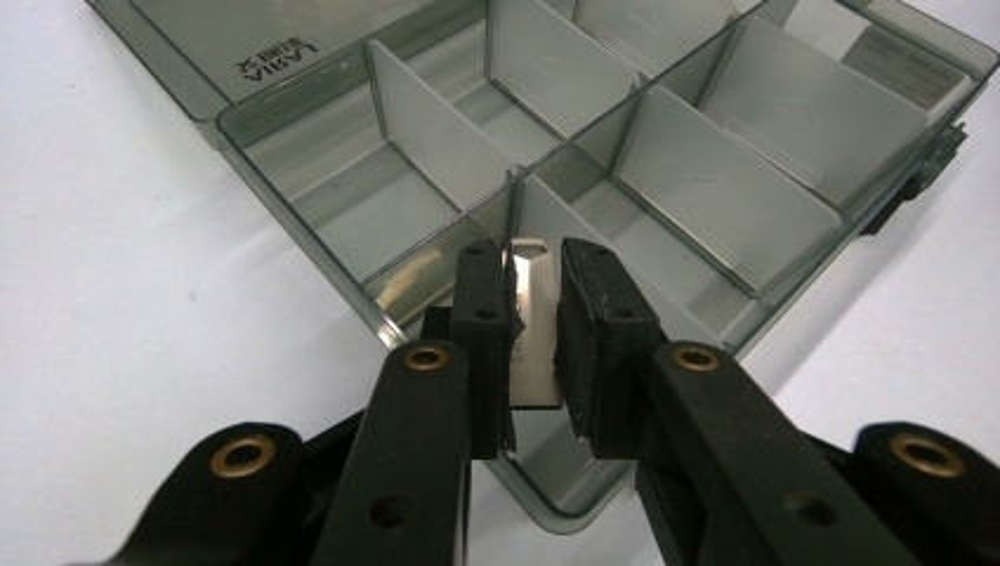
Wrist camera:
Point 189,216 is 0.000 m above the work surface.
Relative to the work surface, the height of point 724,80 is 0.020 m.
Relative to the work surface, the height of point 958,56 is 0.037 m.
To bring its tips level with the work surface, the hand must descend 0.042 m.
